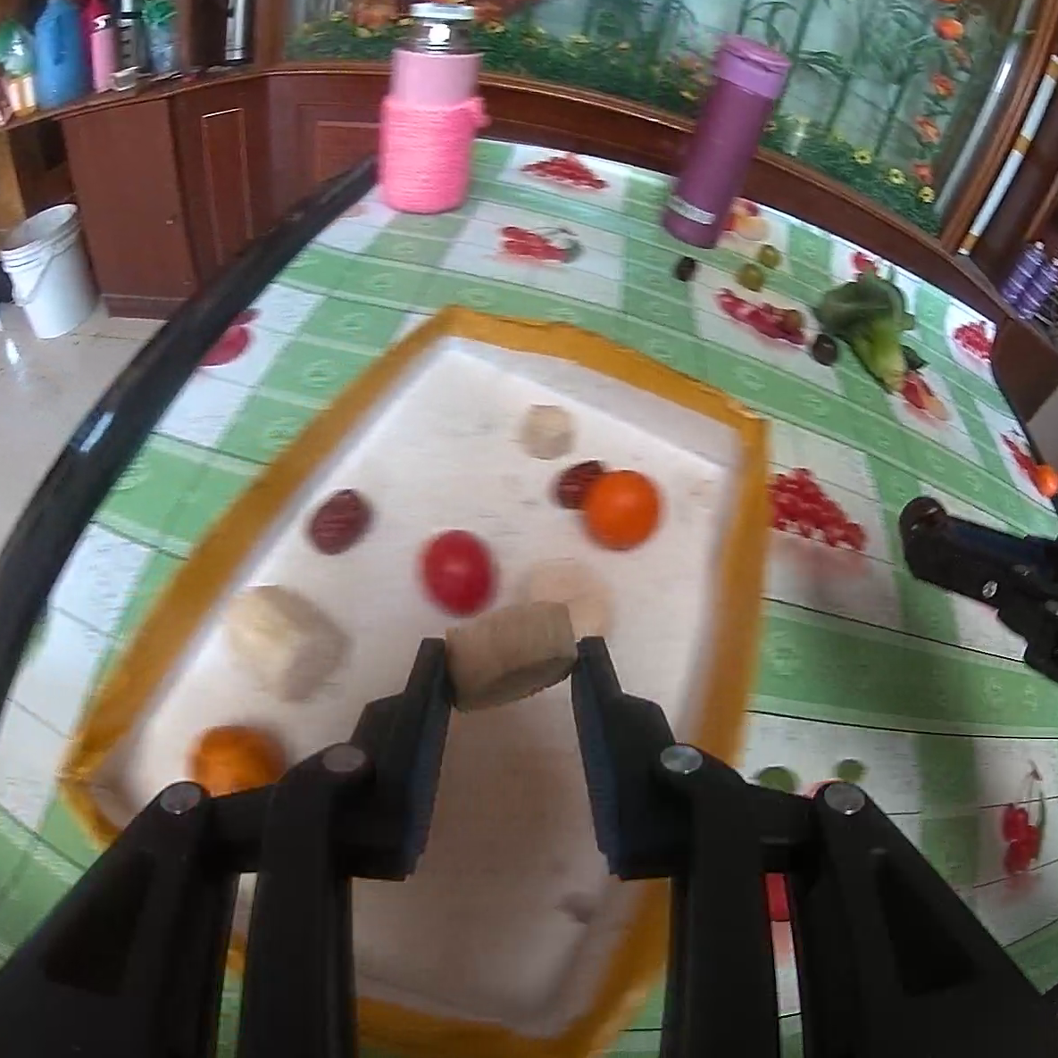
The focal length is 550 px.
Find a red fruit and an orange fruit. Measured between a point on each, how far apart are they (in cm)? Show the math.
Red fruit: pixel (460, 576), depth ≈ 20.2 cm
Orange fruit: pixel (623, 499), depth ≈ 22.7 cm
Gap in the image plane ≈ 7.2 cm
Depth gap = 22.7 − 20.2 = 2.5 cm
Total distance = √(gap in the image plane² + depth gap²) = √(7.2² + 2.5²) = 7.6 cm
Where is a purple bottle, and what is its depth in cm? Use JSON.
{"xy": [752, 72], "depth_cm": 31.6}
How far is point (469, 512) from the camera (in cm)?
24.5
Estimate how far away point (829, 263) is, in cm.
50.9
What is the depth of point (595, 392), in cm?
29.0
